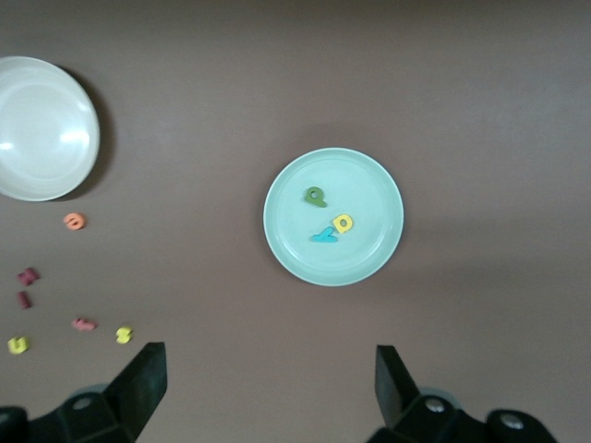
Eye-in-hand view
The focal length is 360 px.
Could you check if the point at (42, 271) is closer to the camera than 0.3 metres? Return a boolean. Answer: False
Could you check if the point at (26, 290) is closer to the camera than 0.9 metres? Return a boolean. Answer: True
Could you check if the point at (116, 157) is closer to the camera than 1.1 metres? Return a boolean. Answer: True
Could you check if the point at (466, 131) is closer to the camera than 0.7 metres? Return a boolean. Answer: True
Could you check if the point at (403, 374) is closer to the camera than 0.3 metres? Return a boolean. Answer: True
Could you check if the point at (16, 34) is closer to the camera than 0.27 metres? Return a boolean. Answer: False
